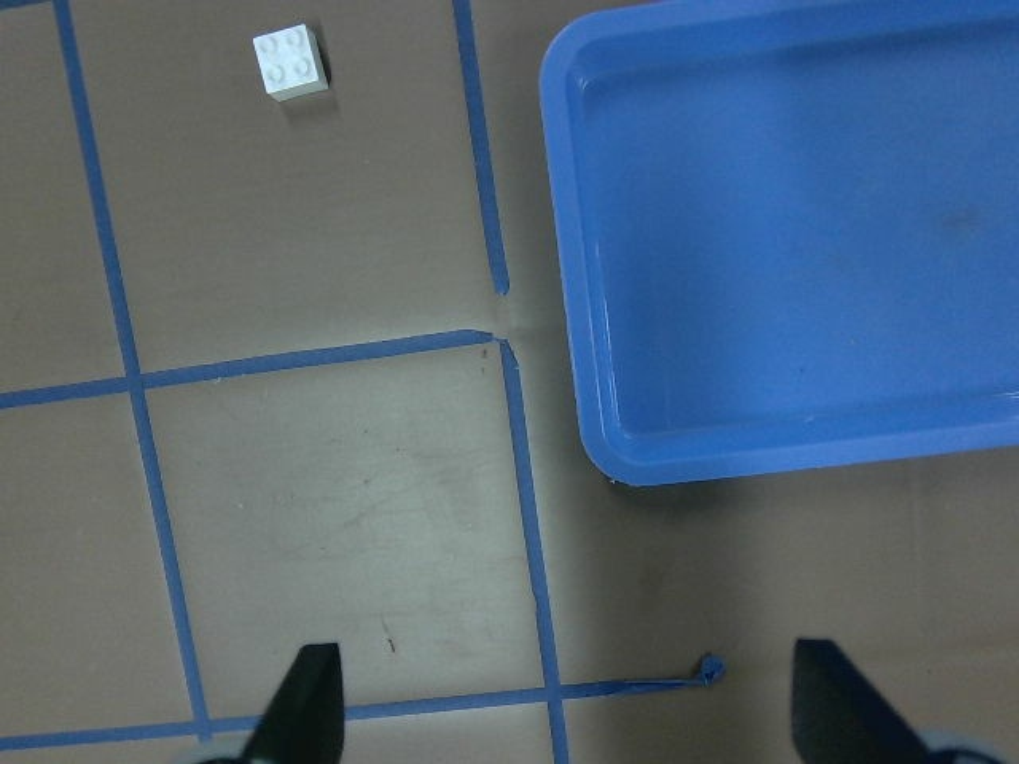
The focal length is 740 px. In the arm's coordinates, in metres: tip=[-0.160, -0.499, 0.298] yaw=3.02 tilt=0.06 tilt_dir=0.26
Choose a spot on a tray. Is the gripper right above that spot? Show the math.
Tray: pixel (787, 182)
Going straight down, the gripper lands at: (561, 413)
Error right in the image ≈ 0.133 m
Error up in the image ≈ 0.139 m
Image right, in the arm's axes = (cos(yaw), sin(yaw)) = (cos(3.02), sin(3.02)) = (-0.993, 0.121)
Image up, in the arm's axes = (-sin(yaw), cos(yaw)) = (-0.121, -0.993)
Move = error right × image right + error up × image up = 0.133 × (-0.993, 0.121) + 0.139 × (-0.121, -0.993) = (-0.149, -0.122) m
Target = tip + move = (-0.160, -0.499) + (-0.149, -0.122) = (-0.309, -0.621) m
Distance to move = √((-0.149)² + (-0.122)²) = 0.193 m
Lined up (within 0.02 m)? 0.193 ≥ 0.02, so no
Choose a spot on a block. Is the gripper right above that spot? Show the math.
Block: pixel (288, 51)
Going straight down, the gripper lands at: (561, 413)
Error right in the image ≈ -0.160 m
Error up in the image ≈ 0.218 m
Image right, in the arm's axes = (cos(yaw), sin(yaw)) = (cos(3.02), sin(3.02)) = (-0.993, 0.121)
Image up, in the arm's axes = (-sin(yaw), cos(yaw)) = (-0.121, -0.993)
Move = error right × image right + error up × image up = -0.160 × (-0.993, 0.121) + 0.218 × (-0.121, -0.993) = (0.133, -0.236) m
Target = tip + move = (-0.160, -0.499) + (0.133, -0.236) = (-0.027, -0.735) m
Distance to move = √(0.133² + (-0.236)²) = 0.271 m
Lined up (within 0.02 m)? 0.271 ≥ 0.02, so no
